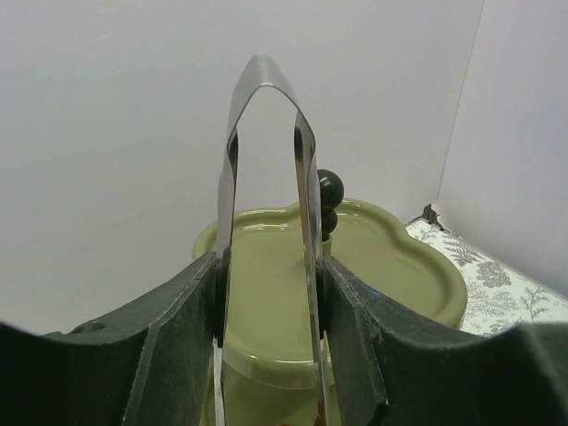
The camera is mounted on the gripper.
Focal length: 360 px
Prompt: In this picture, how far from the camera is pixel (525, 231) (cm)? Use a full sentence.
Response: Pixel (525, 231) lies at roughly 63.1 cm from the camera.

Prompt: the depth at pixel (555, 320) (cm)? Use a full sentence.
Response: The distance between the lens and pixel (555, 320) is 52.9 cm.

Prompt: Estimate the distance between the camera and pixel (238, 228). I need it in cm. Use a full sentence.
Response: The distance between the camera and pixel (238, 228) comes out to 32.5 cm.

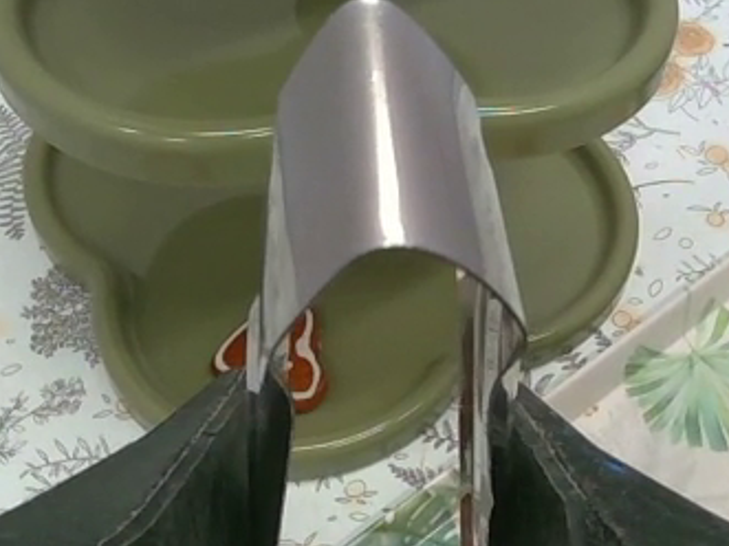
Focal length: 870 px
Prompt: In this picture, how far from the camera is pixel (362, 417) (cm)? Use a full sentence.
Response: Pixel (362, 417) lies at roughly 34.1 cm from the camera.

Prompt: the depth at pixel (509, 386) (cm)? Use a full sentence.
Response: The distance between the lens and pixel (509, 386) is 13.5 cm.

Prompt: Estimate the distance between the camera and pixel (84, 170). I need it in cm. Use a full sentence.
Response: The distance between the camera and pixel (84, 170) comes out to 41.0 cm.

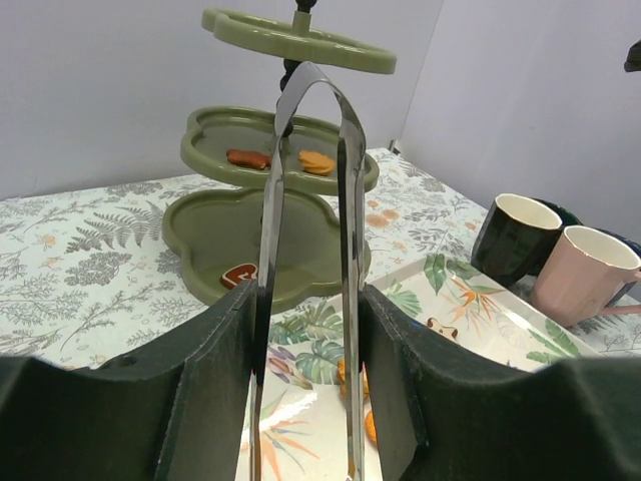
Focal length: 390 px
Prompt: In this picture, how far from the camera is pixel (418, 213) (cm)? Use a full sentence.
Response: Pixel (418, 213) lies at roughly 67.8 cm from the camera.

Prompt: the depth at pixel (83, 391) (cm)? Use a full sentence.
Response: The distance between the lens and pixel (83, 391) is 4.1 cm.

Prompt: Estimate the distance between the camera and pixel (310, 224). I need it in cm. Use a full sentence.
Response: The distance between the camera and pixel (310, 224) comes out to 58.4 cm.

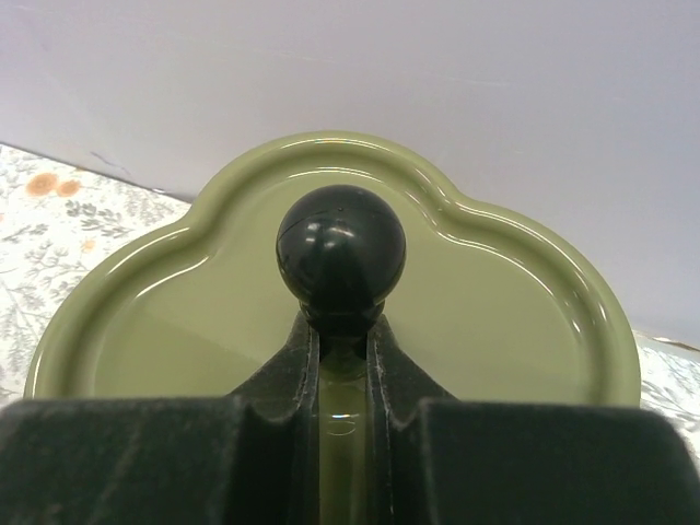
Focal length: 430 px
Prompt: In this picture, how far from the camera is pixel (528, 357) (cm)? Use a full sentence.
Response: Pixel (528, 357) lies at roughly 15.5 cm from the camera.

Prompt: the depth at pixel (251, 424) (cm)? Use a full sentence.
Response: The distance between the lens and pixel (251, 424) is 3.6 cm.

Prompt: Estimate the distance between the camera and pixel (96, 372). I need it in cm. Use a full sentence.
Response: The distance between the camera and pixel (96, 372) comes out to 14.4 cm.

